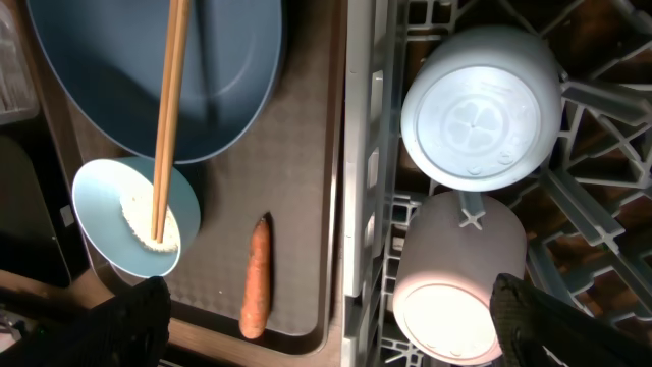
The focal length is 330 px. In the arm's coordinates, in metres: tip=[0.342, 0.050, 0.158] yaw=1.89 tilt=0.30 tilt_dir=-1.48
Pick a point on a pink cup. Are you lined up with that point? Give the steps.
Pink cup: at (459, 275)
Where the gripper would land: (367, 203)
Offset right in the image ≈ 0.046 m
Offset up in the image ≈ -0.029 m
Image right, in the arm's axes = (cos(yaw), sin(yaw)) = (cos(1.89), sin(1.89)) = (-0.314, 0.949)
Image up, in the arm's axes = (-sin(yaw), cos(yaw)) = (-0.949, -0.314)
Move = offset right × image right + offset up × image up = 0.046 × (-0.314, 0.949) + (-0.029) × (-0.949, -0.314) = (0.013, 0.053) m
Goal = tip + move = (0.342, 0.050) + (0.013, 0.053) = (0.355, 0.103) m
Length of the move = √(0.013² + 0.053²) = 0.055 m
Lined up (within 0.02 m)? 0.055 ≥ 0.02, so no
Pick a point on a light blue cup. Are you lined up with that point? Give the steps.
Light blue cup: at (479, 107)
Where the gripper would land: (367, 203)
Offset right in the image ≈ 0.045 m
Offset up in the image ≈ 0.046 m
Image right, in the arm's axes = (cos(yaw), sin(yaw)) = (cos(1.89), sin(1.89)) = (-0.314, 0.949)
Image up, in the arm's axes = (-sin(yaw), cos(yaw)) = (-0.949, -0.314)
Move = offset right × image right + offset up × image up = 0.045 × (-0.314, 0.949) + 0.046 × (-0.949, -0.314) = (-0.058, 0.028) m
Goal = tip + move = (0.342, 0.050) + (-0.058, 0.028) = (0.284, 0.078) m
Length of the move = √((-0.058)² + 0.028²) = 0.064 m
Lined up (within 0.02 m)? 0.064 ≥ 0.02, so no
